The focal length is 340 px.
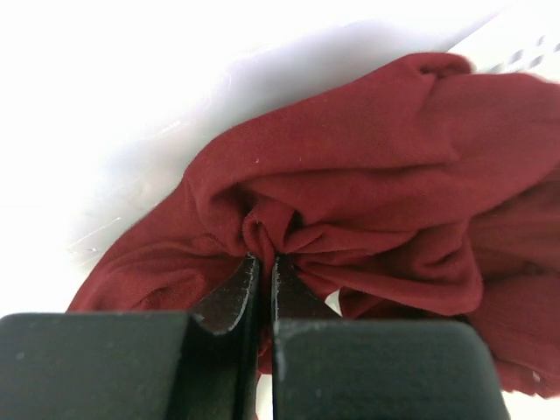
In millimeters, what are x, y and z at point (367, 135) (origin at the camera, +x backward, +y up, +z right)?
(-121, 28, 29)

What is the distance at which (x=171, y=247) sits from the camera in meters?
0.15

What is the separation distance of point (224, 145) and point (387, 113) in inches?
2.41

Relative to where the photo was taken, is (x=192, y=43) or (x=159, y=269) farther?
(x=159, y=269)

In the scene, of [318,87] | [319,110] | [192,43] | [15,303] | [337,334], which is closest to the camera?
[337,334]

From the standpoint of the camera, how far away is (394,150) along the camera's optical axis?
122mm

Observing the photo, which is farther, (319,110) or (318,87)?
(318,87)

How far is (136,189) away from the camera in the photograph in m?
0.15

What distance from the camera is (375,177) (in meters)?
0.13

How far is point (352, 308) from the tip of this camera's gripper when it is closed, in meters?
0.05

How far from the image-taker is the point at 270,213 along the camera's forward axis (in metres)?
0.13

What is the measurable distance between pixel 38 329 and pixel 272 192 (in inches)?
3.97

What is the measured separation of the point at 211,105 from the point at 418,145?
77 mm

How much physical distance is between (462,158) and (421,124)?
0.02m

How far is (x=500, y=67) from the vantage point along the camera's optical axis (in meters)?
0.15

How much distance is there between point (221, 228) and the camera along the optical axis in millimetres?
136

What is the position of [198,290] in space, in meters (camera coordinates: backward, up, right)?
(-0.142, -0.032, -0.036)

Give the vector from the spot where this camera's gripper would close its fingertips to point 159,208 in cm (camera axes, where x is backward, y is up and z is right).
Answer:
(-0.3, 2.6, -4.8)

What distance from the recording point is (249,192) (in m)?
0.14

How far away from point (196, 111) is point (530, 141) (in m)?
0.13

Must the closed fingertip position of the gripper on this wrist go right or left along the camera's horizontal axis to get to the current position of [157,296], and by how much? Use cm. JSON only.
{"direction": "left", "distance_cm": 4.7}

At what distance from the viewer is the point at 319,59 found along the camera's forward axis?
0.435 feet

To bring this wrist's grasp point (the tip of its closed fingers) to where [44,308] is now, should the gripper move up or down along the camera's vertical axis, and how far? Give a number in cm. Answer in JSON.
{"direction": "down", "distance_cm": 3.3}

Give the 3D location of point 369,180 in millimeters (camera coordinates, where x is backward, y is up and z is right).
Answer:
(-129, 12, 32)

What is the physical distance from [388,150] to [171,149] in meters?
0.09

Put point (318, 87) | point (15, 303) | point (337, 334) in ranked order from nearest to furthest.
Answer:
1. point (337, 334)
2. point (318, 87)
3. point (15, 303)

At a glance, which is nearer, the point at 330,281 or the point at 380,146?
the point at 380,146
